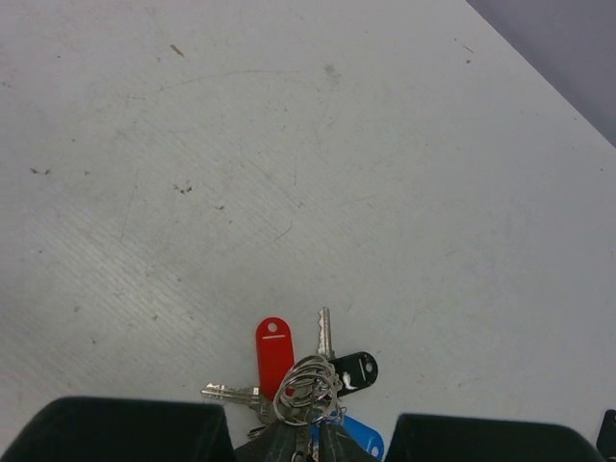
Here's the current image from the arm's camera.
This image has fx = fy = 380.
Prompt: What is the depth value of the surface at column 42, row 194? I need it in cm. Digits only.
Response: 20.0

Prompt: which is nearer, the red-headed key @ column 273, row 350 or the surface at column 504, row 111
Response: red-headed key @ column 273, row 350

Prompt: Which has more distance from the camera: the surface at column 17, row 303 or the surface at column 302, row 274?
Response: surface at column 302, row 274

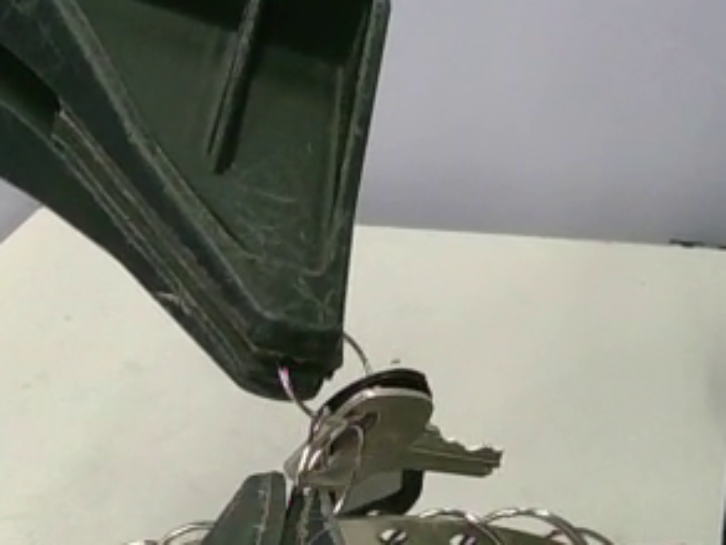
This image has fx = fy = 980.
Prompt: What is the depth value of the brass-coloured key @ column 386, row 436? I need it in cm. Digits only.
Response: 11.2

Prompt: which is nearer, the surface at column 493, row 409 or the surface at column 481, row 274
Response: surface at column 493, row 409

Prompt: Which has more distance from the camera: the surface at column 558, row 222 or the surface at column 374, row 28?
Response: surface at column 558, row 222

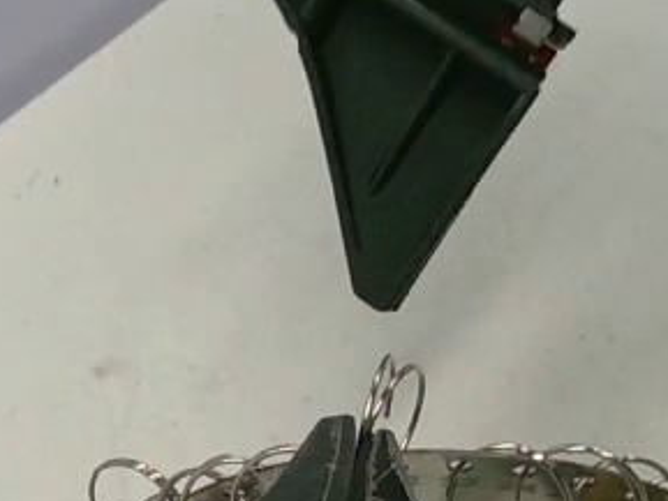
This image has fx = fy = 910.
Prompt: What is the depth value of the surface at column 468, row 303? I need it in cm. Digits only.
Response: 56.1

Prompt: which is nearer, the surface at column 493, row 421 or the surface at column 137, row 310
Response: surface at column 493, row 421

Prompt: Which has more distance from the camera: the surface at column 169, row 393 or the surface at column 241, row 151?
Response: surface at column 241, row 151

